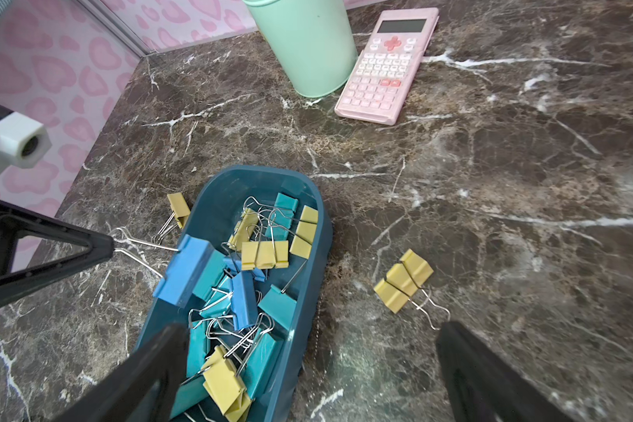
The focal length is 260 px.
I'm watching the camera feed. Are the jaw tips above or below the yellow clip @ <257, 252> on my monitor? Below
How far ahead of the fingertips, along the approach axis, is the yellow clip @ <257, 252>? About 6.3 in
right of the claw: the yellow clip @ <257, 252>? No
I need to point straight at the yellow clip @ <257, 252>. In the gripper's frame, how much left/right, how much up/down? Left by 2.2 in; down by 3.7 in
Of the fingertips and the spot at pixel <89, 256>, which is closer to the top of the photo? The spot at pixel <89, 256>
